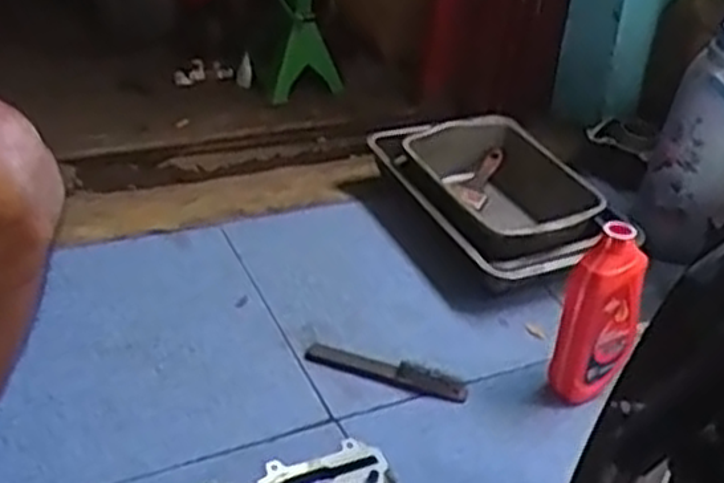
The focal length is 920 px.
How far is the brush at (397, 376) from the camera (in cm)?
113.2
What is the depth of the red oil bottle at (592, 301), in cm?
110.0
